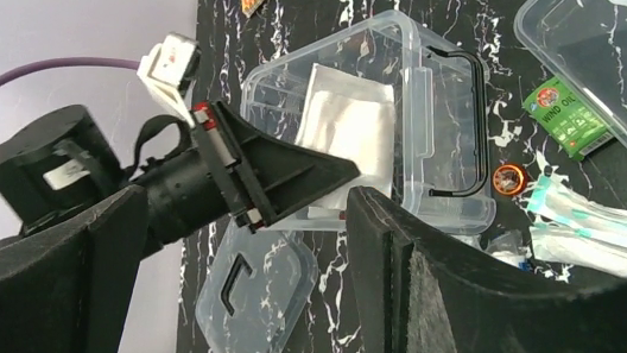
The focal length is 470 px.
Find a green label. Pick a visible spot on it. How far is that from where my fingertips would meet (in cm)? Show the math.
Where the fingertips would meet: pixel (246, 195), depth: about 14.9 cm
Green label: pixel (551, 105), depth: about 34.2 cm
Ahead = object depth - fingertip depth = 34.2 - 14.9 = 19.3 cm
Right of the fingertips: about 21.5 cm
Down from the fingertips: about -4.4 cm
Distance = sqrt(ahead^2 + right^2 + down^2) = sqrt(19.3^2 + 21.5^2 + (-4.4)^2) = 29.2 cm
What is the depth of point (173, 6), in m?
0.92
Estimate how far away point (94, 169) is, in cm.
29.0
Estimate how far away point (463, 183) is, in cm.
40.6
